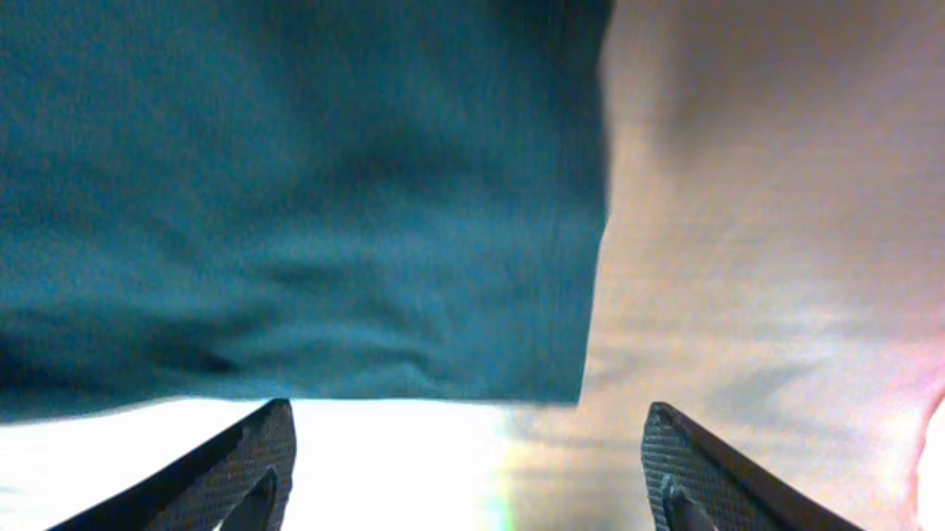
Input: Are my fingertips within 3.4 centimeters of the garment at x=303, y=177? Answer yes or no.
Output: No
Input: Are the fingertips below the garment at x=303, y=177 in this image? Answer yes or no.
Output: Yes
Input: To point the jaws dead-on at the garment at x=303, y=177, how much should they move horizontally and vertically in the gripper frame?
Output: 4.5 centimeters left, then 3.9 centimeters up
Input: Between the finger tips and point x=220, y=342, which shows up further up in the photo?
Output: Point x=220, y=342
